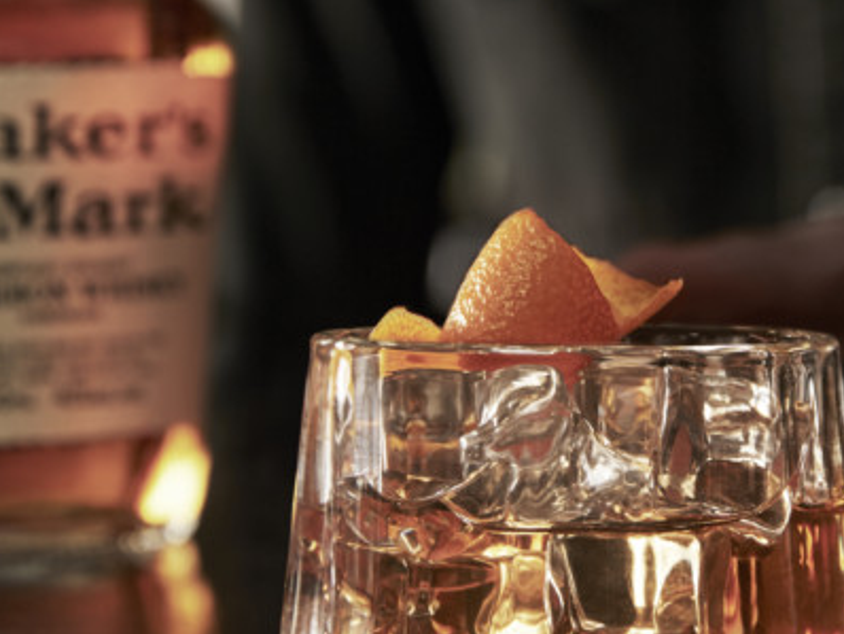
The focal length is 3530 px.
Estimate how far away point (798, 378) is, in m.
0.55
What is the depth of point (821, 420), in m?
0.55
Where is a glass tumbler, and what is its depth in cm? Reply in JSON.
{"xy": [571, 543], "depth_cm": 52.0}
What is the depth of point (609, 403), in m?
0.52
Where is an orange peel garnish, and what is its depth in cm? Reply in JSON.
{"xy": [535, 295], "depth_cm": 54.8}
